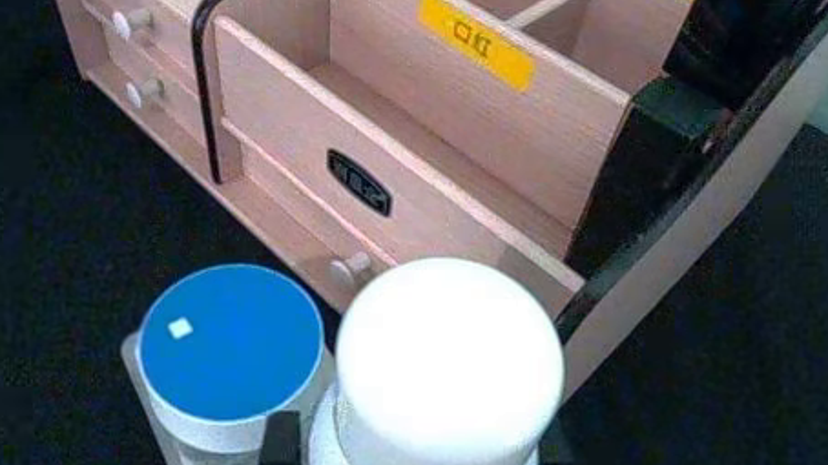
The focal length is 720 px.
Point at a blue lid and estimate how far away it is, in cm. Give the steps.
Location: (230, 340)
Endpoints: (139, 342), (321, 342)
Apparent size = 321 - 139 = 182 px
Real size ≈ 5.2 cm
Distance from the camera = focal length × real size / apparent size = 720 × 5.2 / 182 = 20.6 cm
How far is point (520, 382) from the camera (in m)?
0.101
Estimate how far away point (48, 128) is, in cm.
33.6
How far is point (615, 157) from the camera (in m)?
0.200
